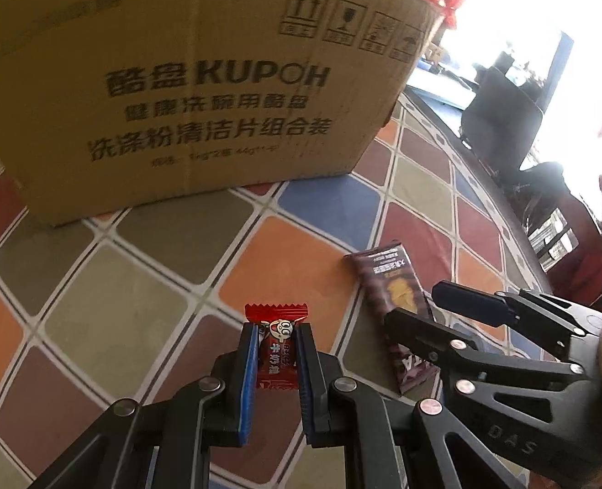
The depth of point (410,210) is 226 mm.
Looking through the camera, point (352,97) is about 143 mm away.
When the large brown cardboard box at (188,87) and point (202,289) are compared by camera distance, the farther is point (202,289).
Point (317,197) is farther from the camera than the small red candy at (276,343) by 88 mm.
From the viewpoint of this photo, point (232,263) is 154 mm away.
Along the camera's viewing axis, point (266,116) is 135 mm out.
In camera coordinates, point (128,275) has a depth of 132 mm.
